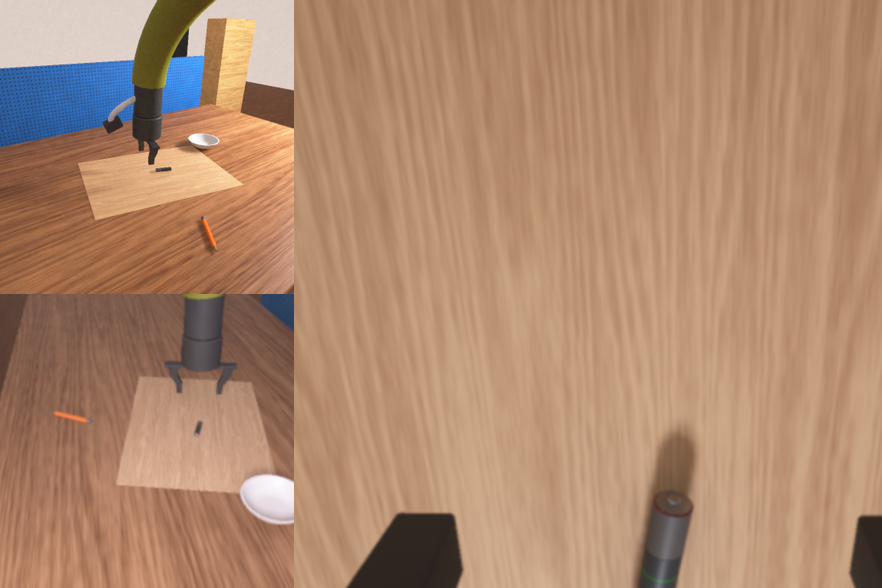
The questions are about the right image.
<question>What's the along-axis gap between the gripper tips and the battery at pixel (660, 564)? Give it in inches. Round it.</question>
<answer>Around 2 inches to go.</answer>
